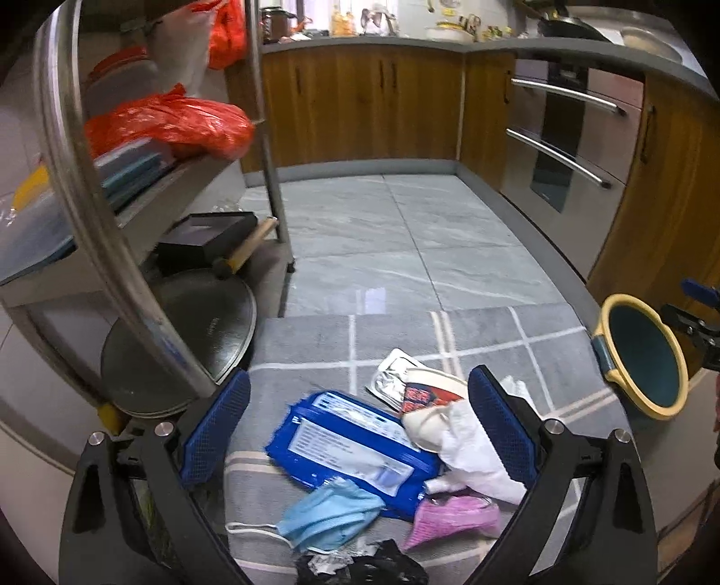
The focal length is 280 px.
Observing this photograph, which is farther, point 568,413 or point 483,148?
point 483,148

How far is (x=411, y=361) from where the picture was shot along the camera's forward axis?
32.7 centimetres

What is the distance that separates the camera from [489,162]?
3.469ft

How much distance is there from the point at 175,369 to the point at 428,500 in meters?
0.255

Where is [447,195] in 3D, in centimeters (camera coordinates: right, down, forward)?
(44.9, -49.1, 124.8)

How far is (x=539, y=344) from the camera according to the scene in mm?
333

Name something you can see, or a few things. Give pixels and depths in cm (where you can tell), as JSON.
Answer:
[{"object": "blue wipes packet", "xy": [351, 446], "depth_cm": 23.5}, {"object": "steel shelf rack", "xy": [90, 189]}, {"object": "pink cloth", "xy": [455, 518], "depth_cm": 15.4}, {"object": "grey checked mat", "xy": [450, 342], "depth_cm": 34.8}, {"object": "black box", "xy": [207, 239]}, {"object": "light blue face mask", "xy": [329, 518], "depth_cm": 17.4}]

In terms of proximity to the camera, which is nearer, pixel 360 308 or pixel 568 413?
pixel 568 413

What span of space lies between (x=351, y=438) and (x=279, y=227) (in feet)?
2.041

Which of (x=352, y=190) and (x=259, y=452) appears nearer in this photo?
(x=259, y=452)

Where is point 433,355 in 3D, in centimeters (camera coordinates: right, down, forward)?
(9.7, 7.7, 33.7)

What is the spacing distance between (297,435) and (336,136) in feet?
4.607

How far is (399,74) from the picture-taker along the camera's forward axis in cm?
103.3

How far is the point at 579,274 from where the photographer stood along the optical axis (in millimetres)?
625

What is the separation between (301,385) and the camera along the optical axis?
312 mm

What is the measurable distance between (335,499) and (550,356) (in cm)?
33.2

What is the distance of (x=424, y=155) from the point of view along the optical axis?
1371 millimetres

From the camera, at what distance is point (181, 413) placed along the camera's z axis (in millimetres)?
291
